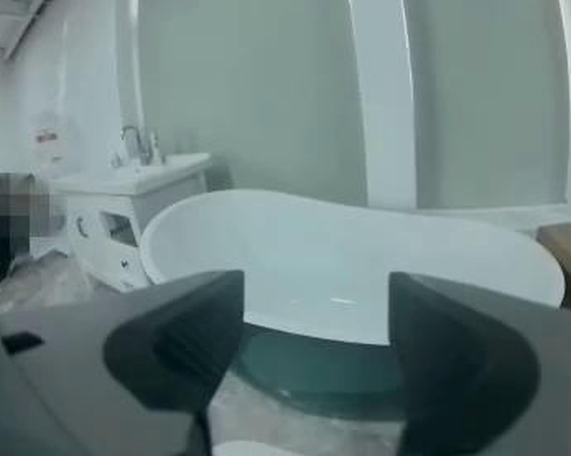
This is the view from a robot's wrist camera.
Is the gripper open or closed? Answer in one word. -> Open
The point at (97, 97) or the bathtub @ (356, 252), which one's closer? -> the bathtub @ (356, 252)
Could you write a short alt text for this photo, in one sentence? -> A gripper faces a white freestanding bathtub with a white sink cabinet to its left.
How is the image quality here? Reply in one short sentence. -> The picture is somewhat soft and hazy, with a cool greenish tint.
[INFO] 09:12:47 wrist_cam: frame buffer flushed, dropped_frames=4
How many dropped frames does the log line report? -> 4 dropped frames
please estimate depth for the point at (298, 255) -> about 1.119 m
Compute the depth of the point at (143, 4) in camera coordinates. -> about 1.229 m
How far away does the point at (417, 175) sit from the point where this was shot? -> about 0.962 m
